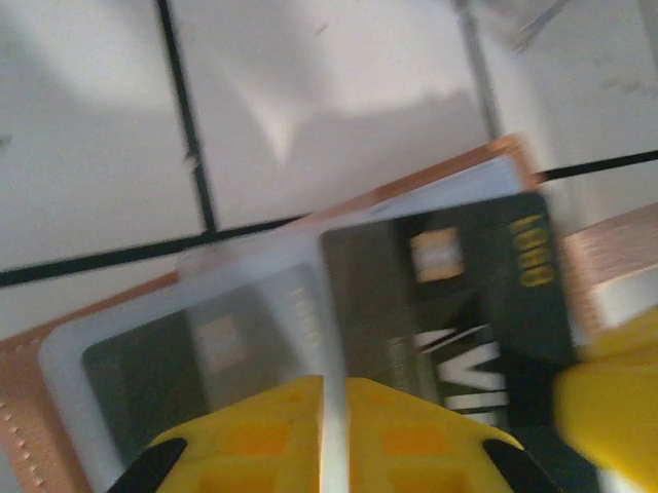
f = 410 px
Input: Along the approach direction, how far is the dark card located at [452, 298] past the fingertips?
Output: 13 millimeters
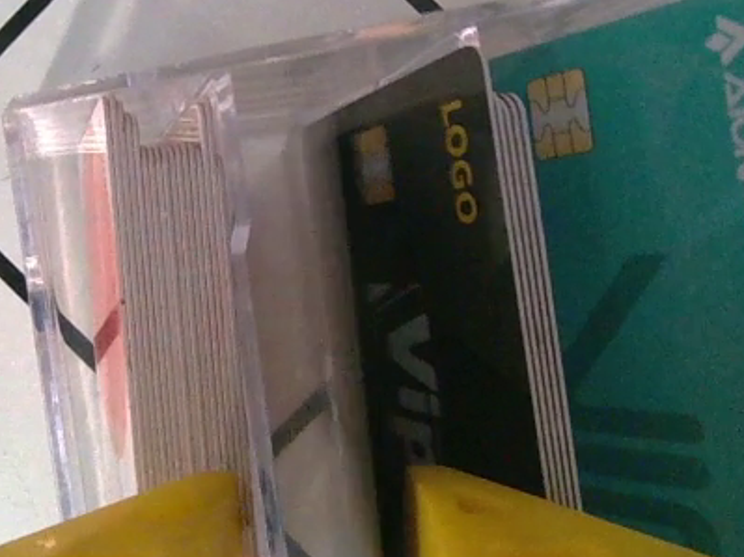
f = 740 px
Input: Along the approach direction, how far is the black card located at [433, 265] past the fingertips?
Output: 22 millimeters
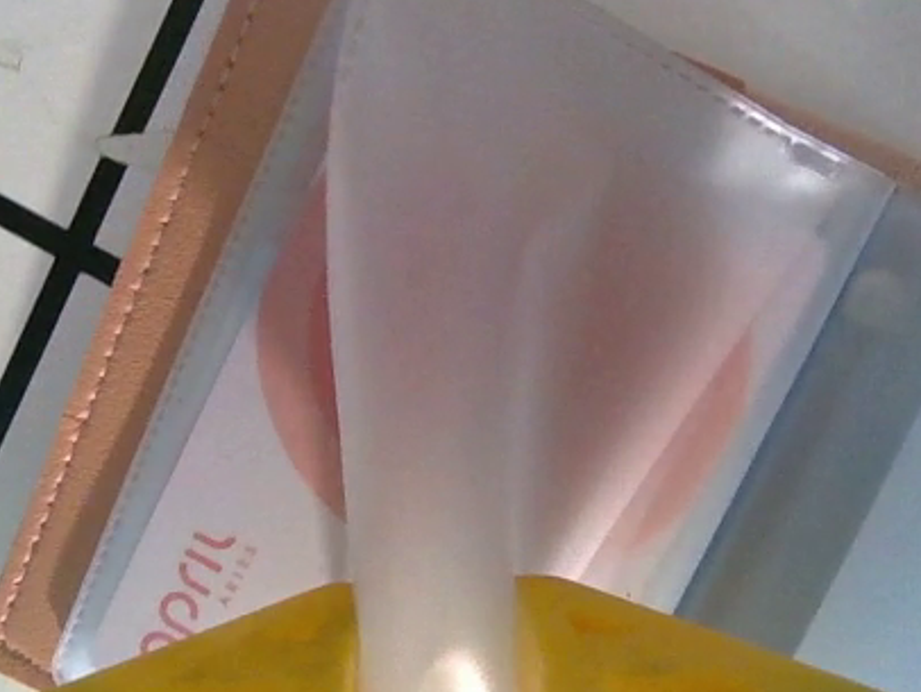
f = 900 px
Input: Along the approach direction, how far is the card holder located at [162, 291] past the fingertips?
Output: 34 millimeters
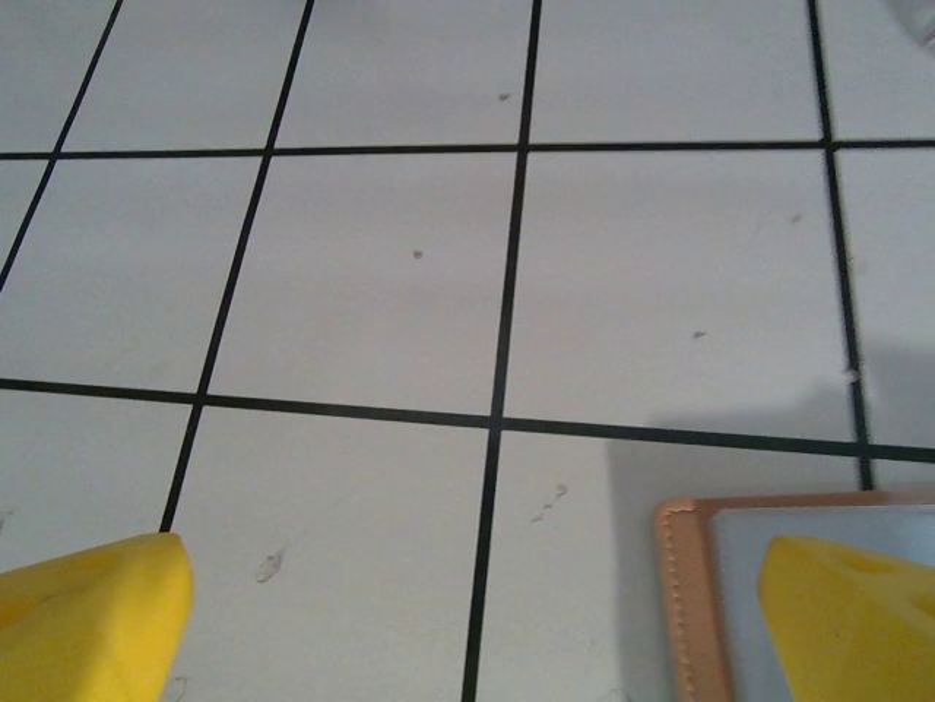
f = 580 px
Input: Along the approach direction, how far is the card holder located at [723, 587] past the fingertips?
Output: 38 millimeters
